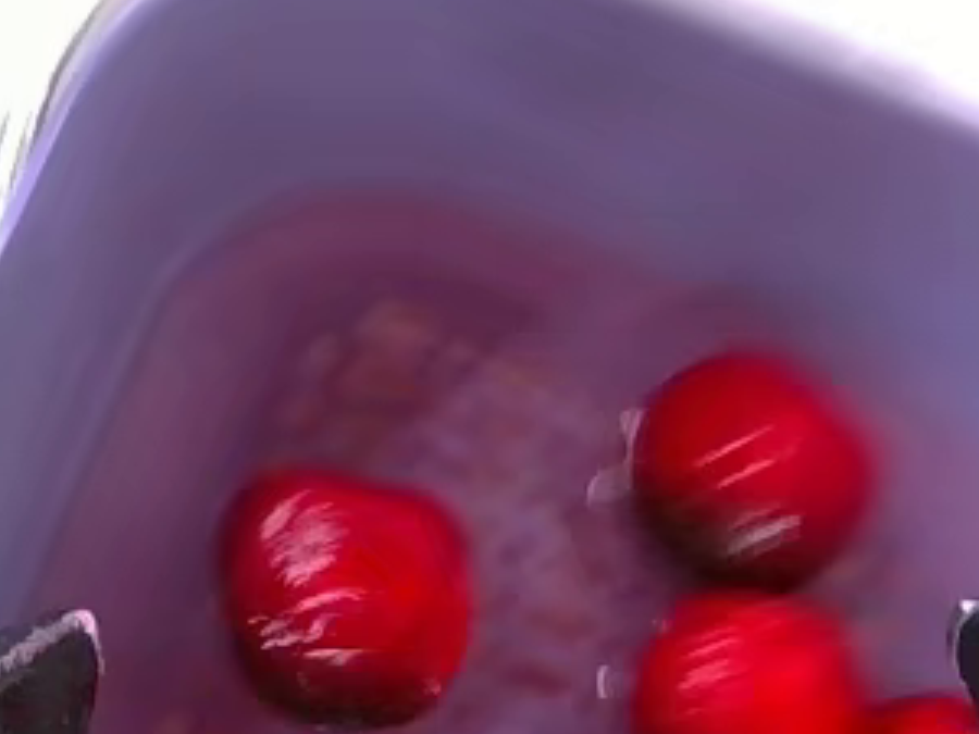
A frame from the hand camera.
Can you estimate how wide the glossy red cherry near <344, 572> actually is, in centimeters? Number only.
2.9
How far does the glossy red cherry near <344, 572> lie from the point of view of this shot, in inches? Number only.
5.8
